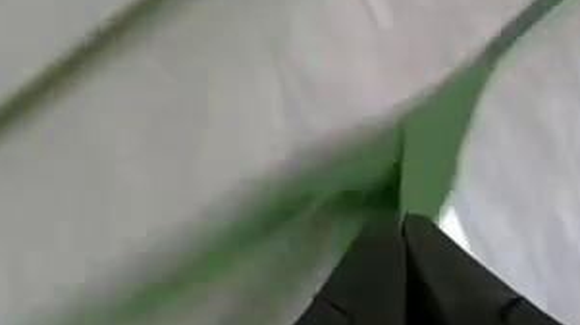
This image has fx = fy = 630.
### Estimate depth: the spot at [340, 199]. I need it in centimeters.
approx. 16.8 centimeters

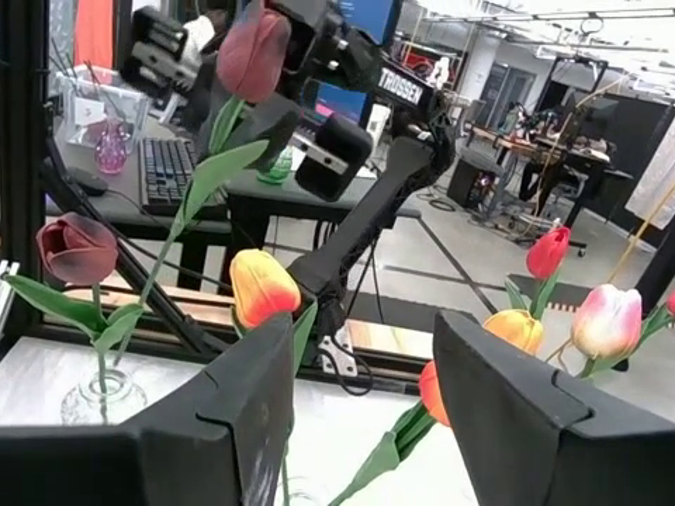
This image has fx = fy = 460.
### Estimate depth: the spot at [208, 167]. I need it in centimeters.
approx. 26.3 centimeters

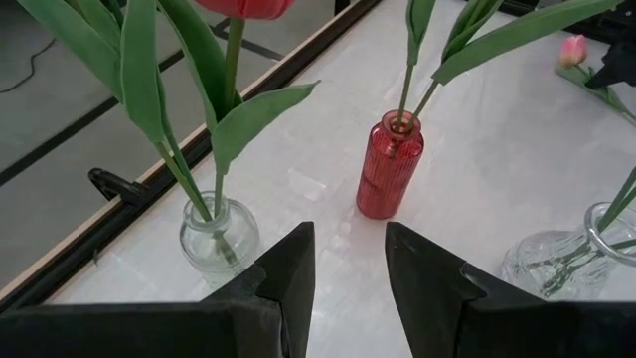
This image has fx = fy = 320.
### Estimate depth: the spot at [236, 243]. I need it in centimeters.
approx. 24.9 centimeters

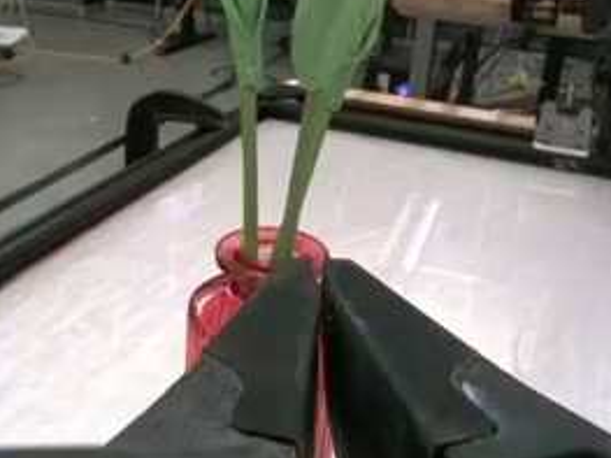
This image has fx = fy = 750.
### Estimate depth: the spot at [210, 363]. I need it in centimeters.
approx. 7.4 centimeters

